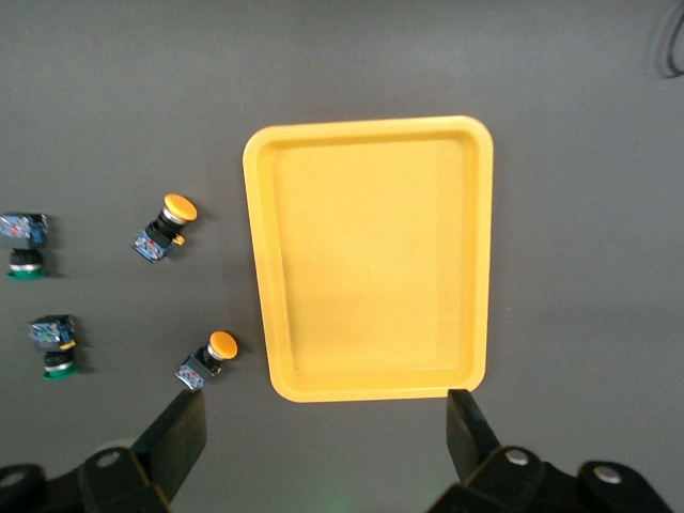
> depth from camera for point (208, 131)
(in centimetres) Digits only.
46.2
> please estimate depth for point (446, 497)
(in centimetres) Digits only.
8.4
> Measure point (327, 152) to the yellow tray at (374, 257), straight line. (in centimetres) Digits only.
13.3
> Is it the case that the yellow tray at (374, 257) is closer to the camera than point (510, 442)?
yes
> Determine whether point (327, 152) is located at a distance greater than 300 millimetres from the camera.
yes
